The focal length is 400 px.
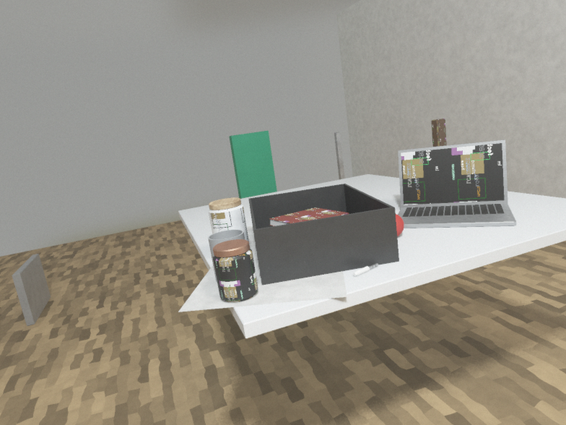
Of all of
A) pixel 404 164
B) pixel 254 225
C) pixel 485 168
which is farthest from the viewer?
pixel 404 164

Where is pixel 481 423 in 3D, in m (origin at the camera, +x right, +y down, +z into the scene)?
(0.650, 0.691, 1.301)

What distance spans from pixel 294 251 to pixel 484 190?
0.684 m

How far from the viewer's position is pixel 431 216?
1.125 metres

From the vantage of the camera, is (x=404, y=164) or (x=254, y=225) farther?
(x=404, y=164)

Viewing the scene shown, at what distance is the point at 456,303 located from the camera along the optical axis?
6.859 feet

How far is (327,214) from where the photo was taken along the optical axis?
1.036 m

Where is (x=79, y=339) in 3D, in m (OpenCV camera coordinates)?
(-1.174, 0.732, 2.302)

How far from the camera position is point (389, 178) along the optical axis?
1.922 meters

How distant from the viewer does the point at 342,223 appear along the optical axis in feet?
2.707

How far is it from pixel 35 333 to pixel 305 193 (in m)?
2.191

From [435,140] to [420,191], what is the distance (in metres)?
1.308

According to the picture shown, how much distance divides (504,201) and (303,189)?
996 millimetres

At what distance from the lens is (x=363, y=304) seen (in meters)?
2.230

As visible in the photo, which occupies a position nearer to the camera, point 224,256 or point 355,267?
point 224,256

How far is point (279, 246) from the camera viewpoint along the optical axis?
820 millimetres

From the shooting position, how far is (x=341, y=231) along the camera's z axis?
2.718 feet

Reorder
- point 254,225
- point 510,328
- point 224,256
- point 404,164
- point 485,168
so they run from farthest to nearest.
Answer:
point 510,328, point 404,164, point 485,168, point 254,225, point 224,256

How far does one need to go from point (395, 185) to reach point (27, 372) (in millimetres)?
2032

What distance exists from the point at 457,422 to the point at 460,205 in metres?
0.730

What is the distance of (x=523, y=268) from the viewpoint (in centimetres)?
239.8

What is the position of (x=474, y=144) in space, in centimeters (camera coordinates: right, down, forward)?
(57.0, -20.3, 117.6)

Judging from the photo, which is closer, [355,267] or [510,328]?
[355,267]
